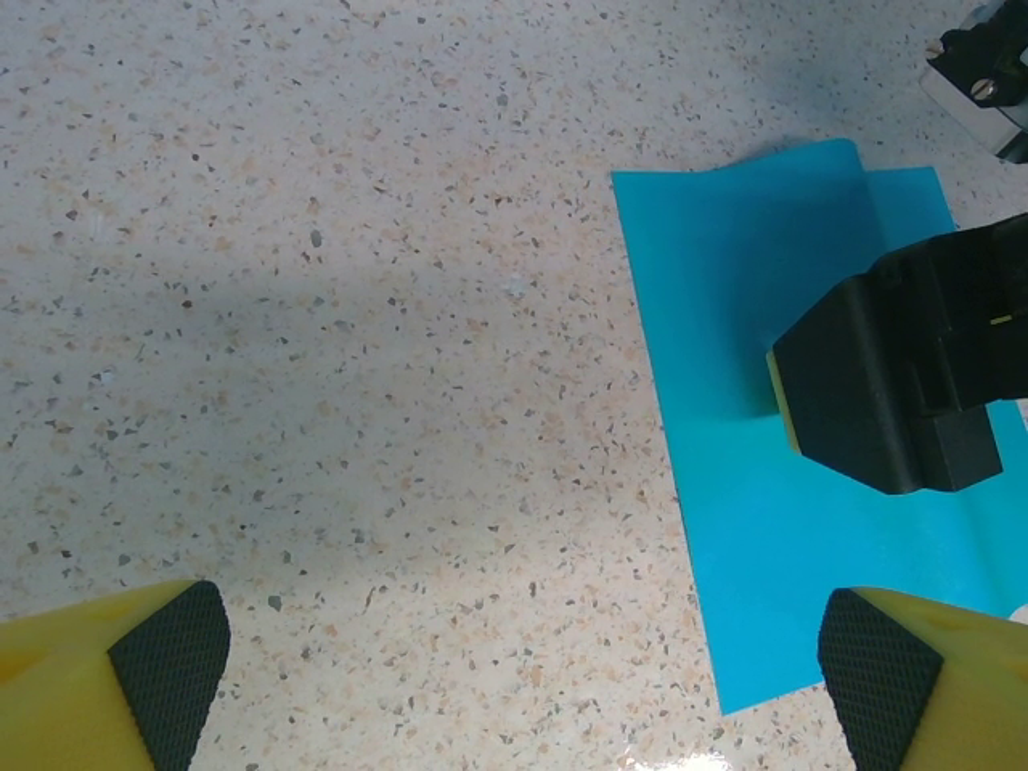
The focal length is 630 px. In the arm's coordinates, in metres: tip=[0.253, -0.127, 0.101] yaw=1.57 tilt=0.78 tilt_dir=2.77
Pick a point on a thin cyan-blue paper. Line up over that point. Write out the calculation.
Thin cyan-blue paper: pixel (736, 248)
Where the gripper would land: (415, 577)
Gap right in the image: about 0.118 m
Gap up in the image: about 0.120 m
Image right, in the arm's axes = (cos(yaw), sin(yaw)) = (cos(1.57), sin(1.57)) = (0.001, 1.000)
Image up, in the arm's axes = (-sin(yaw), cos(yaw)) = (-1.000, 0.001)
Move = gap right * image right + gap up * image up = 0.118 * (0.001, 1.000) + 0.120 * (-1.000, 0.001) = (-0.120, 0.118) m
Target = tip + move = (0.253, -0.127) + (-0.120, 0.118) = (0.133, -0.009) m
Length of the move = sqrt((-0.120)^2 + 0.118^2) = 0.168 m
Lined up already (within 0.02 m)? 0.168 >= 0.02, so no
